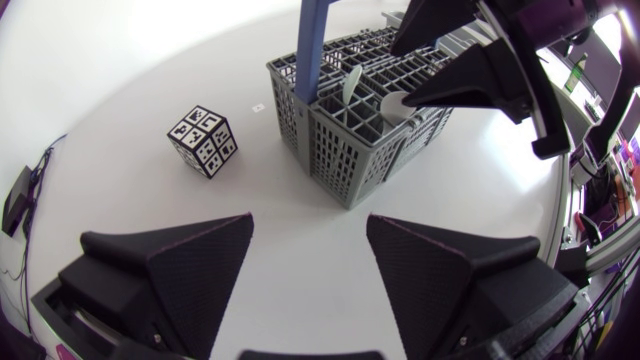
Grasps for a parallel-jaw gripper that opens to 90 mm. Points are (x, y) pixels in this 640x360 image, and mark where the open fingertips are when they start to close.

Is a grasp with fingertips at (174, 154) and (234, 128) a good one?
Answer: Yes

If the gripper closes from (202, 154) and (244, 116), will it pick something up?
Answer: No

